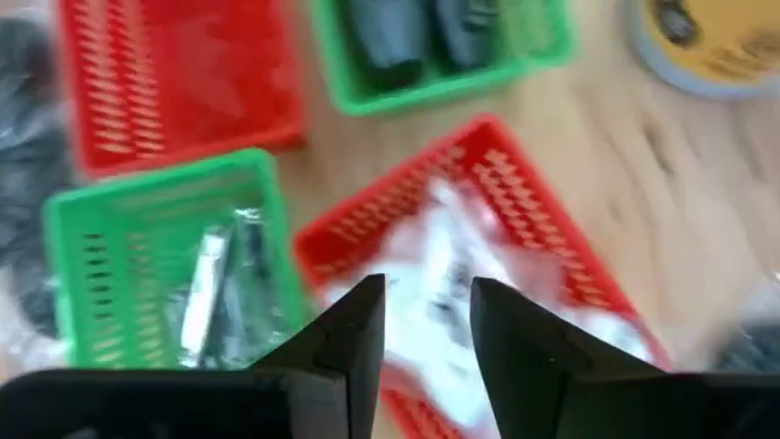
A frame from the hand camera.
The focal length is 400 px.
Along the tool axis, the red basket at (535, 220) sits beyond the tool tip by 8.4 centimeters.
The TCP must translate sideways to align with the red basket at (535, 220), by 6.0 centimeters right.
